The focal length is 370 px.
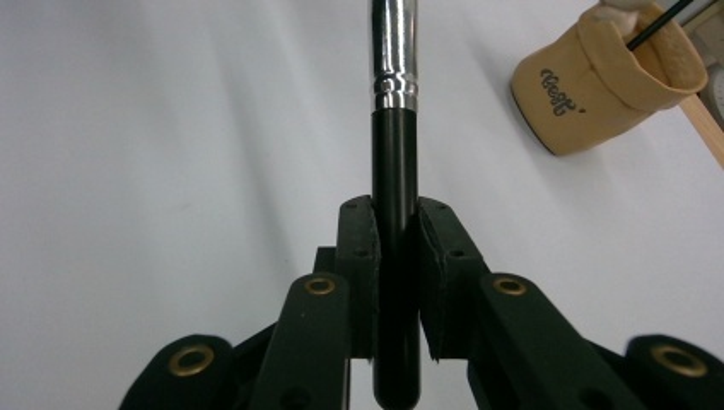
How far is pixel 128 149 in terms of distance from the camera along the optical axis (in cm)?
17.2

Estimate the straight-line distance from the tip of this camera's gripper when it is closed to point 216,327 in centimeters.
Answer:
9.4

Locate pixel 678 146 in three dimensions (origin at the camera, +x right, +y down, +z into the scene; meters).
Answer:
(0.277, -0.051, 0.321)

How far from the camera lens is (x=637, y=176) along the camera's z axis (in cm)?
28.6

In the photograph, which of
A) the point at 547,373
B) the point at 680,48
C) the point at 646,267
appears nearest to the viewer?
the point at 547,373

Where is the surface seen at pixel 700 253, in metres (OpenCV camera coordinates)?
(0.254, 0.037, 0.275)

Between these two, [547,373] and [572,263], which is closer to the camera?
[547,373]

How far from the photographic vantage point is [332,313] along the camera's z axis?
61 millimetres

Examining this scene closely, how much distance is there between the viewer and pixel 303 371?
5.0 cm

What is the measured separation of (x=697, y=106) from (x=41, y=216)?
56.7 cm

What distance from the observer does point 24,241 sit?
0.15 metres

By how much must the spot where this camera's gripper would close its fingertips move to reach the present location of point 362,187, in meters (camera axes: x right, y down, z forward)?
(-0.008, -0.016, 0.092)

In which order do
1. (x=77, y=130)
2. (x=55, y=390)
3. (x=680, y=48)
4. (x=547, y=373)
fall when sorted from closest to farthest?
1. (x=547, y=373)
2. (x=55, y=390)
3. (x=77, y=130)
4. (x=680, y=48)

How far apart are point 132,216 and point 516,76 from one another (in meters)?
0.26

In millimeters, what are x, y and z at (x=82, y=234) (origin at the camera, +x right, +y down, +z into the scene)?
(-115, 13, 153)

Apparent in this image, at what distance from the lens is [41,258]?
0.14m

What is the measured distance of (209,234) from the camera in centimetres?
16.9

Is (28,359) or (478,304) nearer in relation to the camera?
(478,304)

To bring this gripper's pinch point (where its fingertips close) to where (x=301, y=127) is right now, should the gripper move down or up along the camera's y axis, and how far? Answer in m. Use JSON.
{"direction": "up", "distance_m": 0.050}

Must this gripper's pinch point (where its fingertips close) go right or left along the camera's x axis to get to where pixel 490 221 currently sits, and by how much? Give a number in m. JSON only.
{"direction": "right", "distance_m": 0.070}

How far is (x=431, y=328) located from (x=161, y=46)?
203 millimetres

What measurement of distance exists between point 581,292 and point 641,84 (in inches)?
4.84

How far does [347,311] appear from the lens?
0.06 m

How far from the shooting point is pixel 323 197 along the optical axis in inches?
7.65

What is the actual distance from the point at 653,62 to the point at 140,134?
308 millimetres

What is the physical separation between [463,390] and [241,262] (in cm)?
12.3

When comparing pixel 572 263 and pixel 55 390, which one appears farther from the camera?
pixel 572 263
